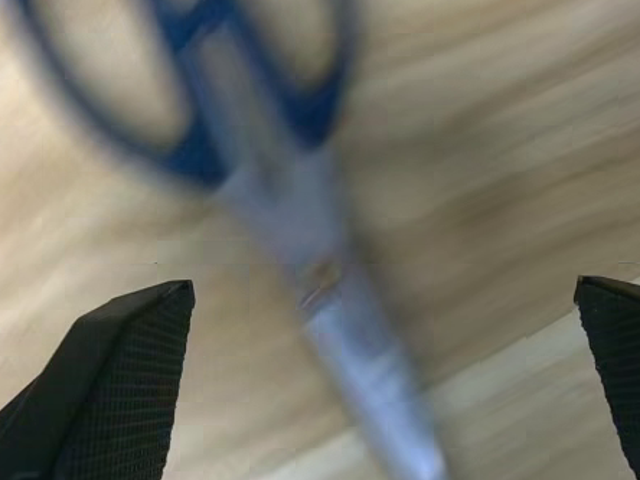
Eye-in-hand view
point (601,342) compared to point (594,22), nearer	point (601,342)
point (254,100) camera depth (cm)	15
point (317,258) depth (from camera) (cm)	15
